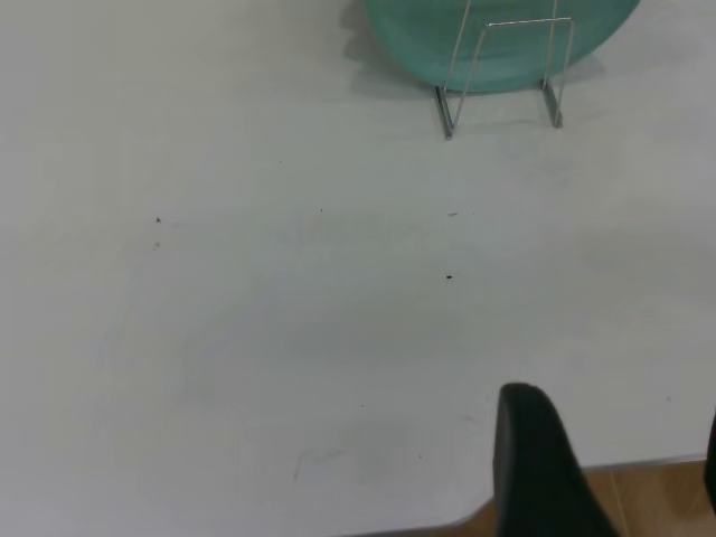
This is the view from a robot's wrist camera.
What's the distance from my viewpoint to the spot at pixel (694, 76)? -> 0.499 meters
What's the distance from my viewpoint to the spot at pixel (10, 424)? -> 0.378 meters
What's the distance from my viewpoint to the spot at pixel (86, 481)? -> 0.362 meters
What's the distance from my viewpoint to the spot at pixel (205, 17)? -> 0.524 meters
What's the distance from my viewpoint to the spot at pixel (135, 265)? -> 0.425 meters
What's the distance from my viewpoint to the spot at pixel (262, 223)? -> 0.438 meters
